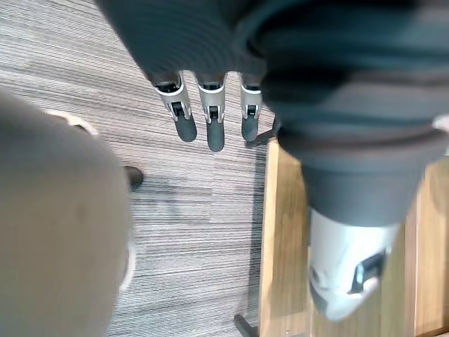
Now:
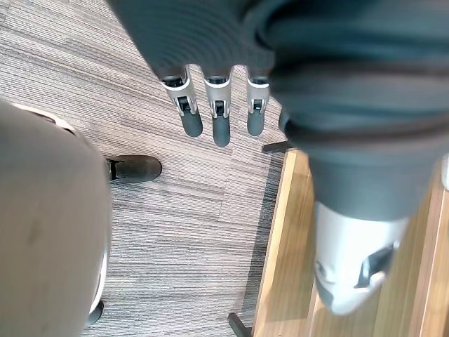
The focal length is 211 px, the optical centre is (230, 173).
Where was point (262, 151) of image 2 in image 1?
[246, 146]
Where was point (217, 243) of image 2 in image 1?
[211, 245]
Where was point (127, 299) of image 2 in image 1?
[125, 315]
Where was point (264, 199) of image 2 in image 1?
[254, 194]
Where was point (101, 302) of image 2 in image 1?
hidden
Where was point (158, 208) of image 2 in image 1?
[145, 218]
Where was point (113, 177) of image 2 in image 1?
hidden
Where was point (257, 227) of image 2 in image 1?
[251, 223]
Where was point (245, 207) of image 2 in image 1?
[235, 205]
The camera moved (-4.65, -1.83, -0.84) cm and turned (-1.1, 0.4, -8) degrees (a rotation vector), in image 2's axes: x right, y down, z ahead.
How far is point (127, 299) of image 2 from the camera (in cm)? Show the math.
Match in image 1: (125, 315)
Lens distortion: small
Without the rotation = (125, 315) rotated by (1.1, -0.4, 8) degrees = (106, 294)
Disparity in x = 106 - 127 = -21 px
Pixels from centre = 106 - 230 = -124 px
Depth = (focal length * move right - pixels from centre * move ahead) / disparity = (211 * (-4.65) - (-124) * (-0.84)) / (-21) = (-981.15 - 104.16) / (-21) = -1085.31 / (-21) = 51.7 cm
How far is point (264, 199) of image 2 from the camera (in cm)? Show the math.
Match in image 1: (254, 194)
Lens distortion: small
Without the rotation = (254, 194) rotated by (1.1, -0.4, 8) degrees = (250, 193)
Disparity in x = 250 - 264 = -14 px
Pixels from centre = 250 - 230 = 20 px
Depth = (focal length * move right - pixels from centre * move ahead) / disparity = (211 * (-4.65) - 20 * (-0.84)) / (-14) = (-981.15 - (-16.8)) / (-14) = -964.35 / (-14) = 68.9 cm
